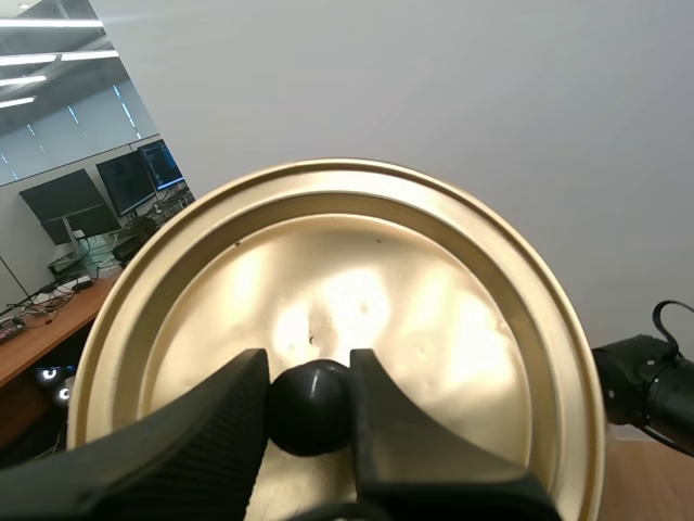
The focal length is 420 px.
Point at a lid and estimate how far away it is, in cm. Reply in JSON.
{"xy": [305, 261], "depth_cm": 14.8}
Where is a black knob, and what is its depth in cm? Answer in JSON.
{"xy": [307, 401], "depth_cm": 11.5}
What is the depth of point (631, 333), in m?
0.520
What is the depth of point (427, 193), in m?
0.145
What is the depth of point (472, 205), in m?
0.141
